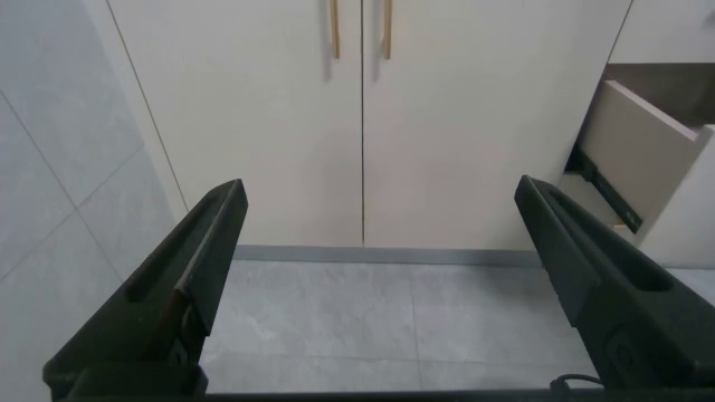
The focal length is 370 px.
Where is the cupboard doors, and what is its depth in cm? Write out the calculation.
Position in the image: (358, 112)
Edge pixels: (155, 123), (361, 123)
Size in the image = 361 - 155 = 206 px
Actual size ≈ 39.5 cm
Depth = focal length × actual size / size in the image = 370 × 39.5 / 206 = 70.9 cm
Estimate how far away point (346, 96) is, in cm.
66.1
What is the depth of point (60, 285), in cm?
52.9
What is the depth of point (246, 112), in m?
0.68
